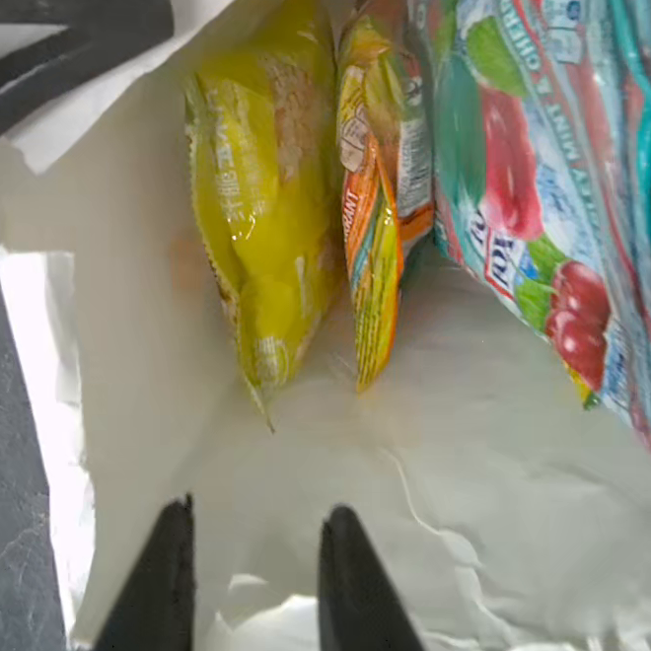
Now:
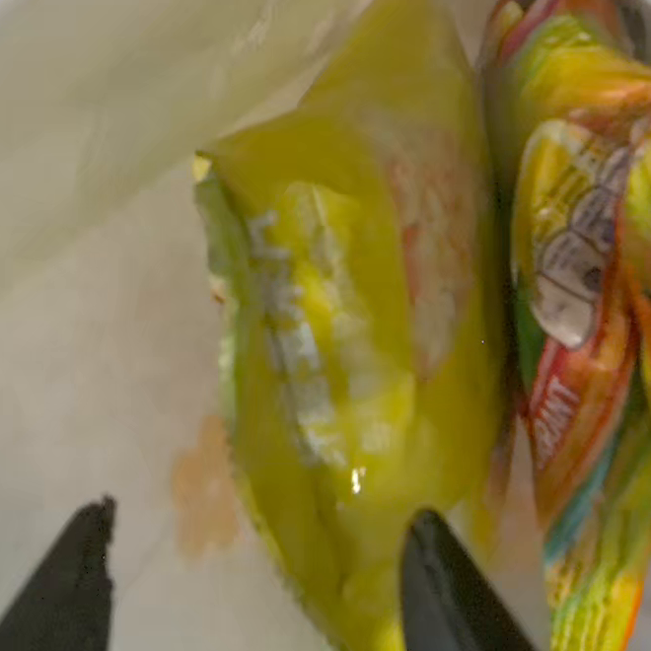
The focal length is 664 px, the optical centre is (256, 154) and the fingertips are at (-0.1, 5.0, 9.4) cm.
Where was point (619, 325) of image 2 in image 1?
[379, 147]
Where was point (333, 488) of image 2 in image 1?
[235, 232]
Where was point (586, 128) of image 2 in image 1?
[370, 60]
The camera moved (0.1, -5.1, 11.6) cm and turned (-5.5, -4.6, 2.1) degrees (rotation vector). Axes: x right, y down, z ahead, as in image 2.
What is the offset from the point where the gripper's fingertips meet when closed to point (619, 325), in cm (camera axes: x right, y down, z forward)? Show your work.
Match in image 1: (379, 147)
Lens distortion: small
Corrected for the turn = (379, 147) rotated by (5.5, 4.6, -2.1) degrees = (435, 77)
Shift in y = 77 - 325 = -248 px
Pixels from centre = 77 - 154 = -77 px
Depth = (focal length · move down - pixels from centre · move ahead) / shift = (664 · (-5.1) - (-77) · 11.6) / (-248) = (-3386.4 - (-893.2)) / (-248) = -2493.2 / (-248) = 10.1 cm
Right of the camera ≈ 5.6 cm
Down from the camera ≈ 2.4 cm
Offset = (right, down, depth) - fingertips = (5.6, 2.4, 10.1) - (-0.1, 5.0, 9.4) = (5.7, -2.6, 0.7) cm
Between the fingers? no
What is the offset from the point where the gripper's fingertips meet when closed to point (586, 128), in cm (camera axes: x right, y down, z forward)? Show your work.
Match in image 1: (370, 60)
Lens distortion: small
Corrected for the turn = (370, 60) rotated by (5.5, 4.6, -2.1) degrees = (424, -14)
Shift in x = 424 - 586 = -162 px
Pixels from centre = 424 - 256 = 168 px
Depth = (focal length · move right - pixels from centre · move ahead) / shift = (664 · 0.1 - 168 · 11.6) / (-162) = (66.4 - 1948.8) / (-162) = -1882.4 / (-162) = 11.6 cm
Right of the camera = (x - centre x) · depth / focal length = (586 - 256) · 11.6 / 664 = 5.8 cm
Down from the camera = (y - centre y) · depth / focal length = (128 - 154) · 11.6 / 664 = -0.5 cm
Offset = (right, down, depth) - fingertips = (5.8, -0.5, 11.6) - (-0.1, 5.0, 9.4) = (5.9, -5.5, 2.2) cm
Between the fingers? no
